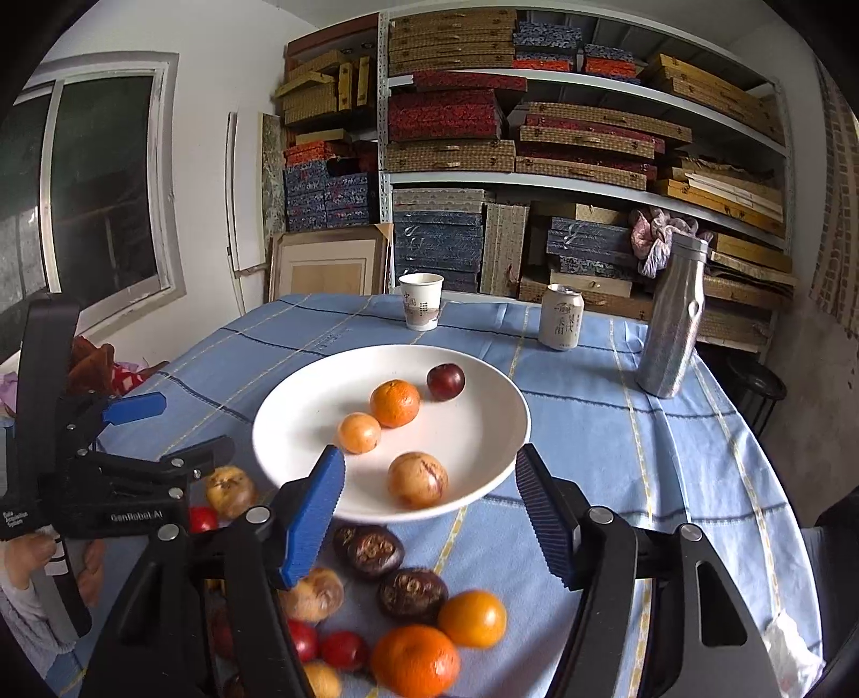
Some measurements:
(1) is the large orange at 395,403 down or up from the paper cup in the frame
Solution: Down.
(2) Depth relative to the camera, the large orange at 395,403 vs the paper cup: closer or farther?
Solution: Closer.
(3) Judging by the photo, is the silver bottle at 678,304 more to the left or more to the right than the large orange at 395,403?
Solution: Right.
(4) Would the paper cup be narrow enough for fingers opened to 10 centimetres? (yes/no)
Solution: Yes.
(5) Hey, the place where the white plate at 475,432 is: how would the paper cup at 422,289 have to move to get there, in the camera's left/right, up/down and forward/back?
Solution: 5.7 centimetres to the right, then 18.3 centimetres down, then 19.7 centimetres back.
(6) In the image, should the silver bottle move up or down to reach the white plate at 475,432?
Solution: Down.
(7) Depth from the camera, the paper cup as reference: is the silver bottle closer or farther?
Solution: Closer.
